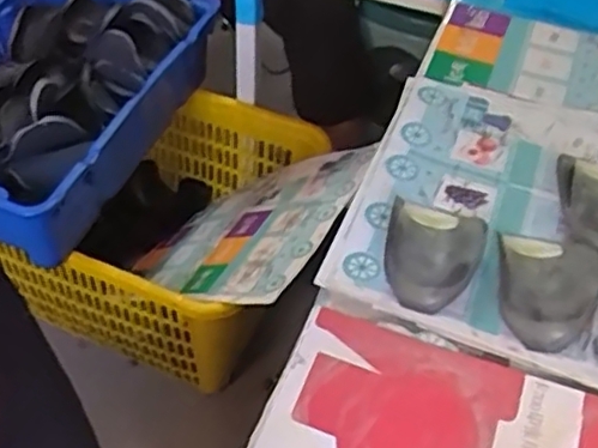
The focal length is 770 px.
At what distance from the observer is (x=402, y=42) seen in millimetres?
1897

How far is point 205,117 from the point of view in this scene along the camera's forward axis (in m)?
1.723

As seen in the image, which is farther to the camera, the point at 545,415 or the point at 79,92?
the point at 79,92

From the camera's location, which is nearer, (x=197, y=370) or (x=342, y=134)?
(x=197, y=370)

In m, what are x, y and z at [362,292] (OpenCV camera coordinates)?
(0.067, 0.073, 0.840)

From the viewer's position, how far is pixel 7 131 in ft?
4.572

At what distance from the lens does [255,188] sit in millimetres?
1677

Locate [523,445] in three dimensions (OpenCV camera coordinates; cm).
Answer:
(20.7, 20.4, 74.4)

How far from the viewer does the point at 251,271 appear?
4.336ft

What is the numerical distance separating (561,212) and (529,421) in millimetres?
292

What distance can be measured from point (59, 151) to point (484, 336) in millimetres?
815

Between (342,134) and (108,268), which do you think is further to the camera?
(342,134)

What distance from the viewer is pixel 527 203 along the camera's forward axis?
3.171ft

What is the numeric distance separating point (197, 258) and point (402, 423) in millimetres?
821

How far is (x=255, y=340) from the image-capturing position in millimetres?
1402

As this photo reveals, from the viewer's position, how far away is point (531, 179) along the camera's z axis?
3.168 feet

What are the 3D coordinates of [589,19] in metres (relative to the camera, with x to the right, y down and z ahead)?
(0.475, -0.337, 1.288)

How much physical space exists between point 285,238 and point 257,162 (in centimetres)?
43.4

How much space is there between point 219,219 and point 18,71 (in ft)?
1.673

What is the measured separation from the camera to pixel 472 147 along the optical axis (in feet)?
3.372

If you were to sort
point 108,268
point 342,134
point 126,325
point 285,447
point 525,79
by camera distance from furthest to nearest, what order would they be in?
point 342,134
point 126,325
point 108,268
point 525,79
point 285,447

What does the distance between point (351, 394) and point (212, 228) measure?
0.880 m

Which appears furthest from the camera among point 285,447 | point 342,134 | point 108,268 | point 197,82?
point 342,134
